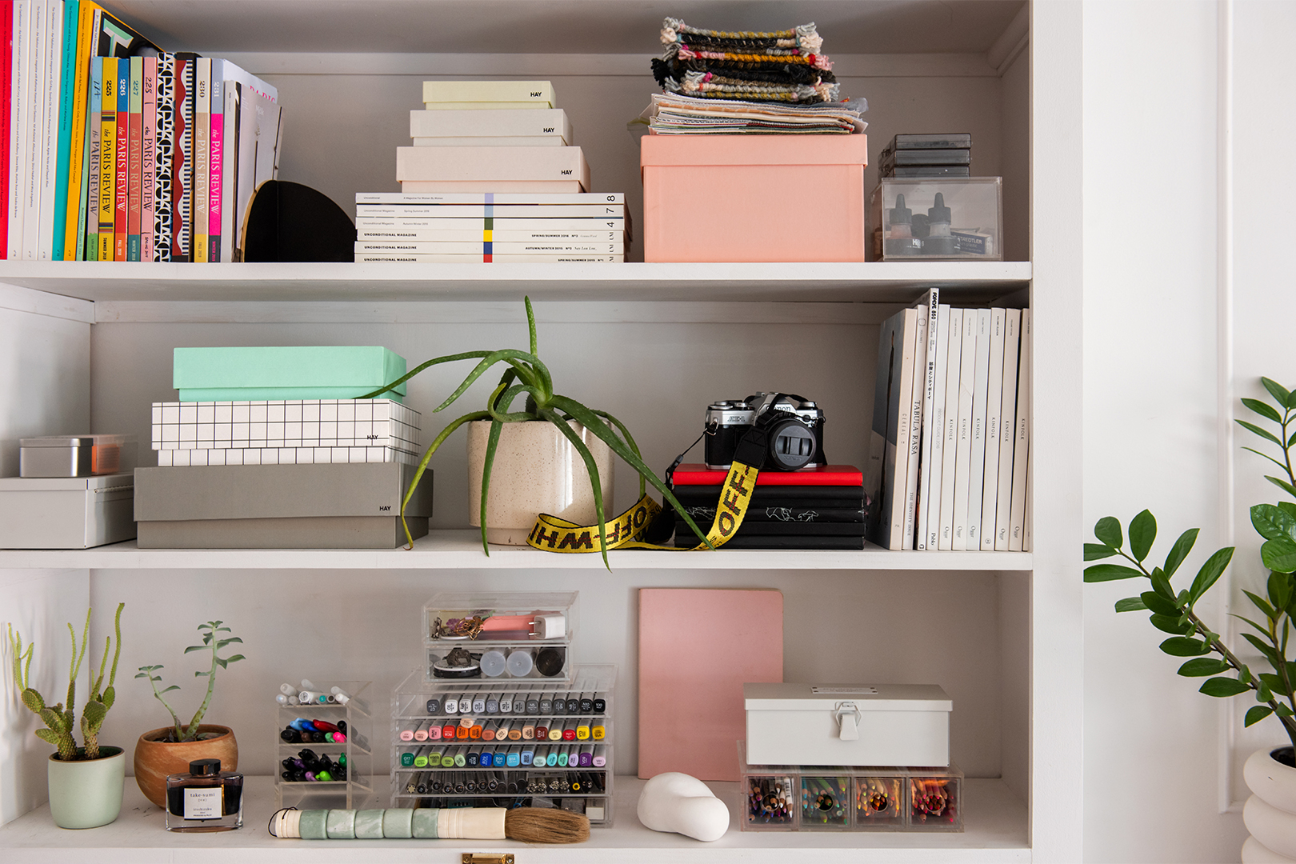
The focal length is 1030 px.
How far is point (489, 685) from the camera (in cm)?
122.1
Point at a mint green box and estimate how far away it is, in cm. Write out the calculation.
Pixel: (286, 374)
Endpoints: (173, 374), (403, 370)
Size in pixels = sqrt((403 - 173)^2 + (374 - 370)^2) = 230 px
Physical size: about 27.0 cm
Distance from the camera = focal length * physical size / size in pixels = 1030 * 27.0 / 230 = 120.9 cm
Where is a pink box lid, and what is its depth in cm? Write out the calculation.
Pixel: (754, 150)
Endpoints: (639, 150), (867, 148)
Size in pixels = sqrt((867 - 639)^2 + (150 - 148)^2) = 228 px
Physical size: about 26.0 cm
Distance from the camera = focal length * physical size / size in pixels = 1030 * 26.0 / 228 = 117.5 cm
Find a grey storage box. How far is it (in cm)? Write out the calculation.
Pixel: (278, 506)
Endpoints: (135, 510), (430, 504)
Size in pixels = sqrt((430 - 135)^2 + (510 - 504)^2) = 295 px
Physical size: about 34.2 cm
Distance from the camera = focal length * physical size / size in pixels = 1030 * 34.2 / 295 = 119.4 cm
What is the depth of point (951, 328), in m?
1.181
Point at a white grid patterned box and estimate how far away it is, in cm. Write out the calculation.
Pixel: (286, 425)
Endpoints: (153, 425), (418, 422)
Size in pixels = sqrt((418 - 153)^2 + (425 - 422)^2) = 265 px
Physical size: about 30.8 cm
Distance from the camera = focal length * physical size / size in pixels = 1030 * 30.8 / 265 = 119.7 cm
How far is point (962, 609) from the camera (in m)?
1.415
